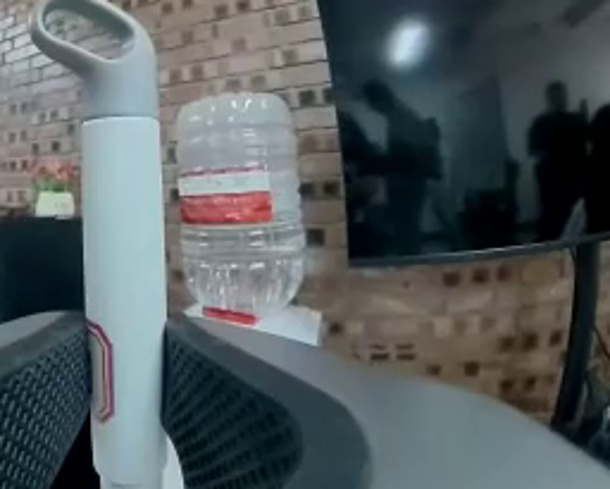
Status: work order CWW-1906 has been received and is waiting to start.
Input: What depth does the camera see pixel (268,168) at? (Unit: centimeters) Digits only.
Output: 68.0
Input: Distance of pixel (182,32) relative to the smooth white broom handle near (108,158)? (Unit: centimeters) Digits only.
Output: 113.0
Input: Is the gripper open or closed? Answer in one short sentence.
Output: The gripper looks closed around something between its two textured pads.
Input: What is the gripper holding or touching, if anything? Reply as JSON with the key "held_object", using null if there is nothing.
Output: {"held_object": "white cylindrical shaft with a grey looped top"}
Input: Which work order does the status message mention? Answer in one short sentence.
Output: The status message mentions work order CWW-1906.
Input: What's the depth to pixel (287,227)? (Unit: centimeters) Digits only.
Output: 72.4
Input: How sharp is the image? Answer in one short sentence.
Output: The image is rather soft and blurry, with little fine detail.
Input: Which is at a greater distance from the camera, the smooth white broom handle near (108,158) or pixel (187,108)?
Output: pixel (187,108)
